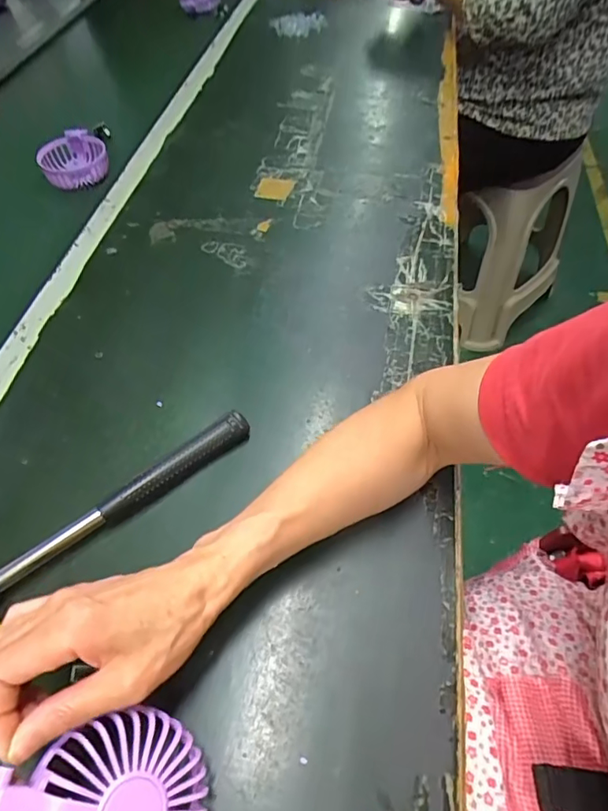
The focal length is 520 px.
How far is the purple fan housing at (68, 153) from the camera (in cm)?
71.9
